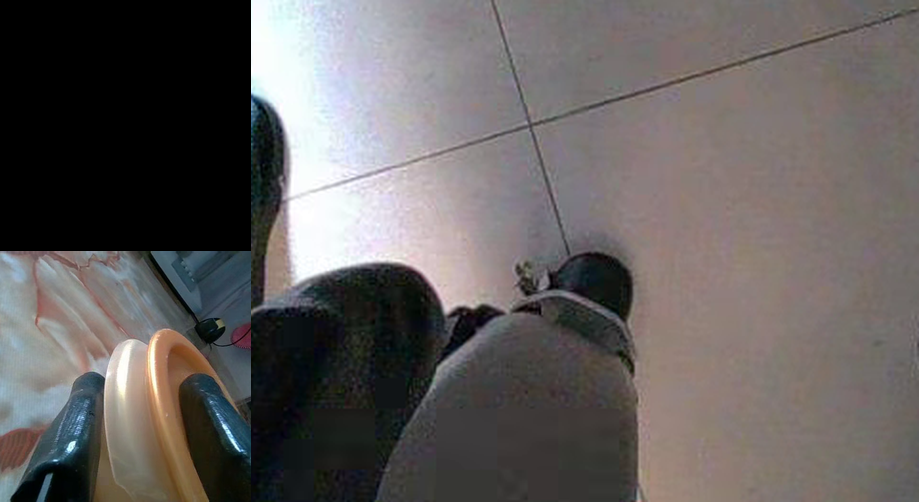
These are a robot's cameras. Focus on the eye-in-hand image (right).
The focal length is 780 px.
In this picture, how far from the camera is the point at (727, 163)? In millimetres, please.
approx. 592 mm

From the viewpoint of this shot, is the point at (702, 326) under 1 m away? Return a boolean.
true

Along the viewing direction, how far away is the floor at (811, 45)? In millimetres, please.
approx. 583 mm

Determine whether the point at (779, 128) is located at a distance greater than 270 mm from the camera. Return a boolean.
true

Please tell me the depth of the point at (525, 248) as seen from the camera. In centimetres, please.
approx. 60.6 cm

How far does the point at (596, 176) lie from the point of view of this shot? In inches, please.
approx. 23.6 in

